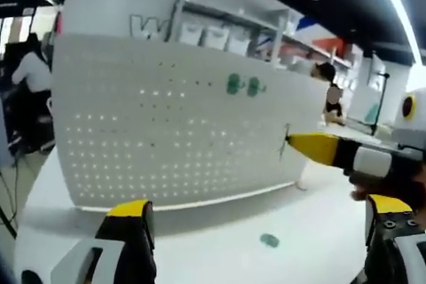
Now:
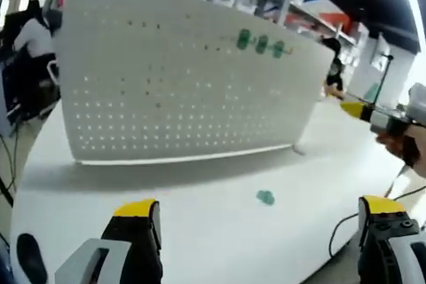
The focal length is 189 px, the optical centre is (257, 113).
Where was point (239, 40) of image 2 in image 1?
[228, 85]
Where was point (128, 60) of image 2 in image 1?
[118, 111]
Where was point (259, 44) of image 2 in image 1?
[250, 87]
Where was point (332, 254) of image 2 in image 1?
out of view
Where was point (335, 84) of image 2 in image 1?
[335, 111]
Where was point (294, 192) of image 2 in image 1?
[299, 230]
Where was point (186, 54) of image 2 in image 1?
[176, 103]
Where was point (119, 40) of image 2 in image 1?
[107, 90]
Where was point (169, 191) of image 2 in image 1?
[169, 239]
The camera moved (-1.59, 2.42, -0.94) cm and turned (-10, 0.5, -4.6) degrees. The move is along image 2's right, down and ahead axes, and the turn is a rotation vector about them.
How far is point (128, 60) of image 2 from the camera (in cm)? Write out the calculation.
Match in image 1: (118, 111)
Lens distortion: too large to triangulate
Depth: about 27.0 cm
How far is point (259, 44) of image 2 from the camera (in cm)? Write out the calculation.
Match in image 1: (250, 87)
Lens distortion: small
With the camera's turn undone = (250, 87) rotated by (10, -0.5, 4.6) degrees = (252, 52)
Disparity in y = 52 - 44 = 8 px, too small to triangulate
Depth: about 40.8 cm
